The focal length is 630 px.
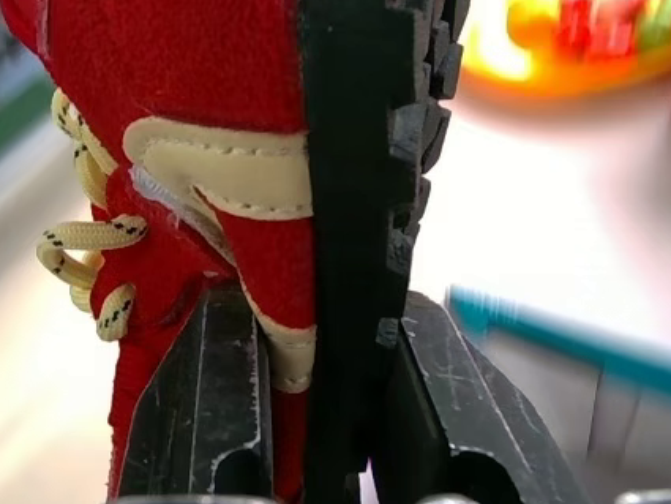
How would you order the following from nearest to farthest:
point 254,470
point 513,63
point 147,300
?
point 254,470
point 147,300
point 513,63

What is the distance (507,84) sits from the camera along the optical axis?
35.8 cm

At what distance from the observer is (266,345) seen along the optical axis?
7.0cm

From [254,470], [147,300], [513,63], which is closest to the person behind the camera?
[254,470]

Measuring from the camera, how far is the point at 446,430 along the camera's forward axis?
62 millimetres

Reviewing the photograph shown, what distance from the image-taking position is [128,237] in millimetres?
104

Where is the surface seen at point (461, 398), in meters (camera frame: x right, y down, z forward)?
(0.013, 0.015, 0.066)

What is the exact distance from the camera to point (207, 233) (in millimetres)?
78

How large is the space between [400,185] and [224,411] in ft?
0.09

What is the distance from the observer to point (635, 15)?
0.35 metres

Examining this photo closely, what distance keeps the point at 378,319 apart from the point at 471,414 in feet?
0.04

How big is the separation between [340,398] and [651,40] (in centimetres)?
33.0

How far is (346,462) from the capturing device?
0.08 metres

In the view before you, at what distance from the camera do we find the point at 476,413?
0.07 m

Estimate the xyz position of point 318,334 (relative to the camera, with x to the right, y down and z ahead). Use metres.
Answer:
(-0.002, 0.009, 0.070)

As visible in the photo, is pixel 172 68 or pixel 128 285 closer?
pixel 172 68

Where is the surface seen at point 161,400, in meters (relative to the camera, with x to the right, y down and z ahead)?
(-0.018, 0.016, 0.063)

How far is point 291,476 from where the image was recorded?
0.08 meters

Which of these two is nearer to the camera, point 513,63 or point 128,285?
point 128,285

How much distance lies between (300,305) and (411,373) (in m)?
0.01
